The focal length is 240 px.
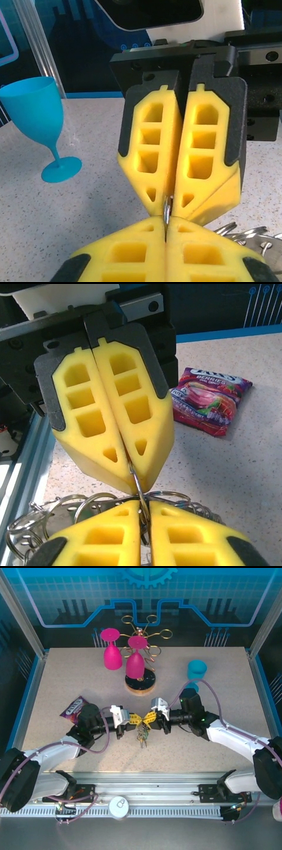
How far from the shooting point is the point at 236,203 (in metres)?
0.107

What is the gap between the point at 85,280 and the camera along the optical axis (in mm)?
56

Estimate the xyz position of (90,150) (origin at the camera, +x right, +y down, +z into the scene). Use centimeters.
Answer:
(-10.2, 2.0, 50.7)

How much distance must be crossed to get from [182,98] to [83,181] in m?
0.342

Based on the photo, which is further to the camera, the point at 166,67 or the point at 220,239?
the point at 166,67

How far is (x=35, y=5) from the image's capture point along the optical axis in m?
0.723

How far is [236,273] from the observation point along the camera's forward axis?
56mm

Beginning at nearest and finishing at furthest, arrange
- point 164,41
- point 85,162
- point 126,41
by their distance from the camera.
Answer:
1. point 164,41
2. point 85,162
3. point 126,41

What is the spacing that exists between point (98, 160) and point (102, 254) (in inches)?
16.33

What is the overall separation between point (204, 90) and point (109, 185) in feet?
1.075

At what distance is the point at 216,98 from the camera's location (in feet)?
0.334

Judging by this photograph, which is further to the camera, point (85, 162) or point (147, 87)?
point (85, 162)

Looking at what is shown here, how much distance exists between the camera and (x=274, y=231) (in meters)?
0.281

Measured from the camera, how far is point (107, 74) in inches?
30.56

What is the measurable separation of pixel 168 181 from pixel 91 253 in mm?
46

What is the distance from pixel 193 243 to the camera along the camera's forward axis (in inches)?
2.76

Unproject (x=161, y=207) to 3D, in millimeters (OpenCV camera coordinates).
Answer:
(9, 27, 99)

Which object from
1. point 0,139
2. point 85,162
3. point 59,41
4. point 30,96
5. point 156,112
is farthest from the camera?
point 59,41

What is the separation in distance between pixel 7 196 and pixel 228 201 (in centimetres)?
42.8

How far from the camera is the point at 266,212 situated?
1.002 feet

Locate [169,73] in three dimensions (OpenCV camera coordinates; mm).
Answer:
(14, -34, 122)

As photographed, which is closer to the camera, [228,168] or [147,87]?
[228,168]

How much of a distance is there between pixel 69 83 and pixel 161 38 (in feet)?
2.492
